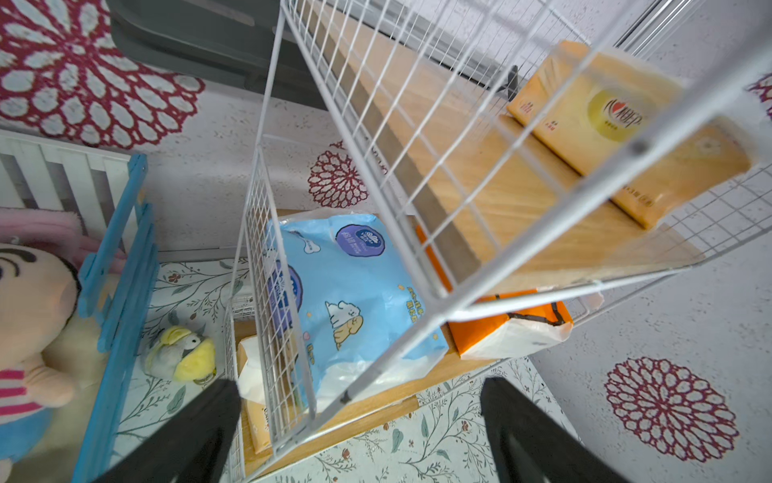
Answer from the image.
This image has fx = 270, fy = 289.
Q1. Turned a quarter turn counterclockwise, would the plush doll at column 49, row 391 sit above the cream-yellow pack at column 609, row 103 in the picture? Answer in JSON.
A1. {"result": "no"}

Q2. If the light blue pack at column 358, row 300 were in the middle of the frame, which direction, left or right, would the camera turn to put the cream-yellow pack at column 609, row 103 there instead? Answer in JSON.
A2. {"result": "right"}

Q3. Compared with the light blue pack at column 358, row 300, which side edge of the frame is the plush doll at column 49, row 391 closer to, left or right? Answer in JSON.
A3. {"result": "left"}

